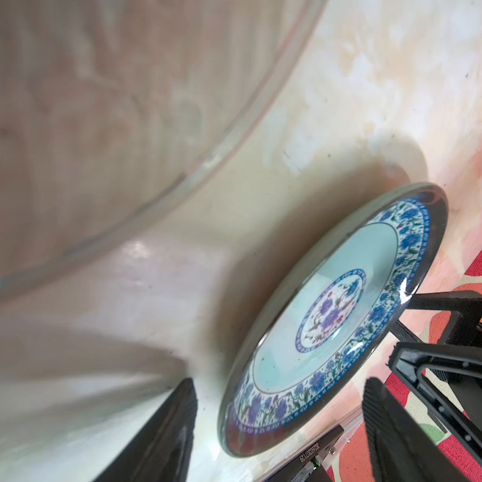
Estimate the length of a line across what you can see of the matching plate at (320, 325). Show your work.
Physical size ≈ 13.1 cm
Opposite edges: (221, 444), (435, 185)
Size in the image = √((435 − 221)² + (444 − 185)²) = 336 px
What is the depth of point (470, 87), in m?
0.130
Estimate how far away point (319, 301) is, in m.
0.128
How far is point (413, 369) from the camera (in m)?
0.140
